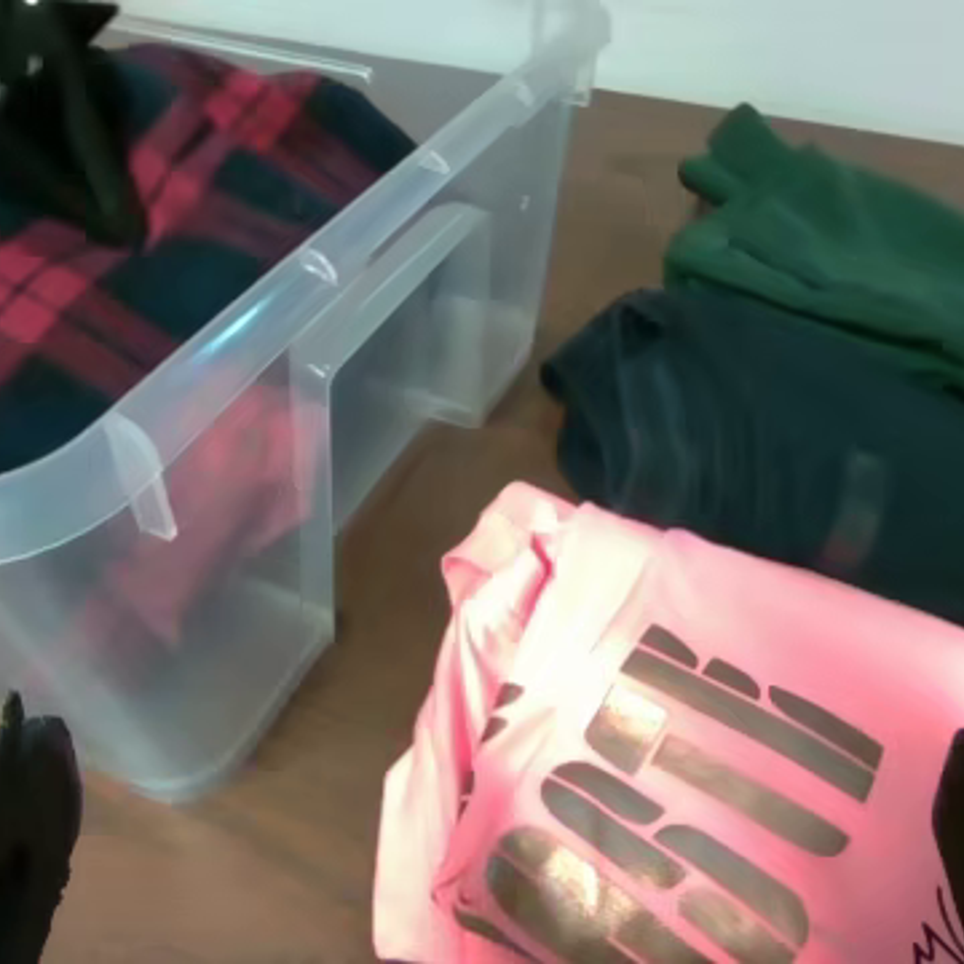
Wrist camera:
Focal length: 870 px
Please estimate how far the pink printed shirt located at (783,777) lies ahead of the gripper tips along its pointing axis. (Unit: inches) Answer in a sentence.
Along the gripper's pointing direction, the pink printed shirt located at (783,777) lies ahead of the fingertips by 3.3 inches.
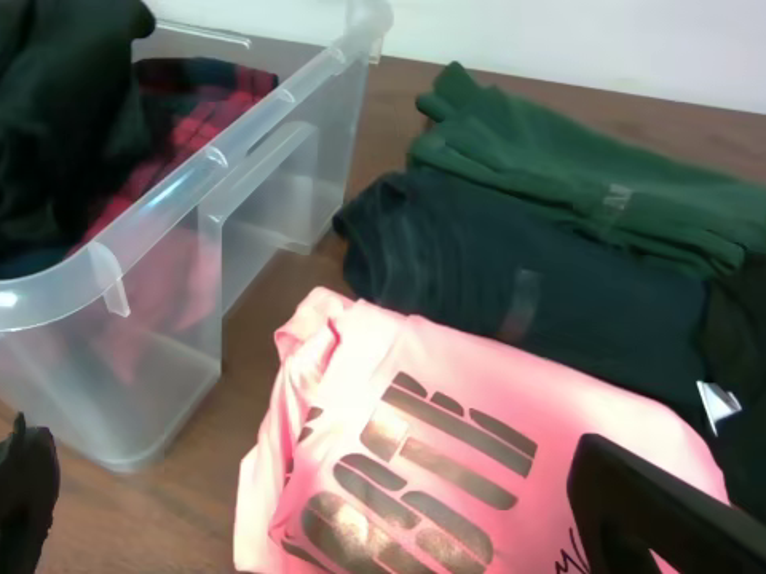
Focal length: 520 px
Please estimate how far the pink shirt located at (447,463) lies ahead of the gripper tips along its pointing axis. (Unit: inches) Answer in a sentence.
Along the gripper's pointing direction, the pink shirt located at (447,463) lies ahead of the fingertips by 3.3 inches.
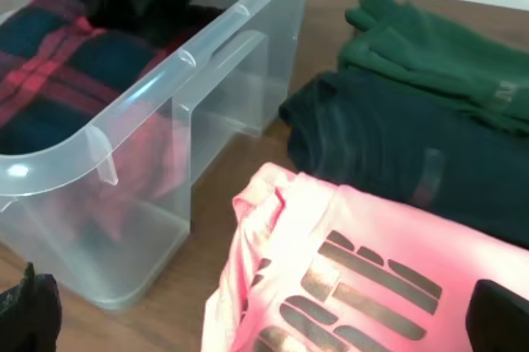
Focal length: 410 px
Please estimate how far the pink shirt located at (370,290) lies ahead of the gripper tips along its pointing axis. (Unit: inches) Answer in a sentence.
Along the gripper's pointing direction, the pink shirt located at (370,290) lies ahead of the fingertips by 3.5 inches.
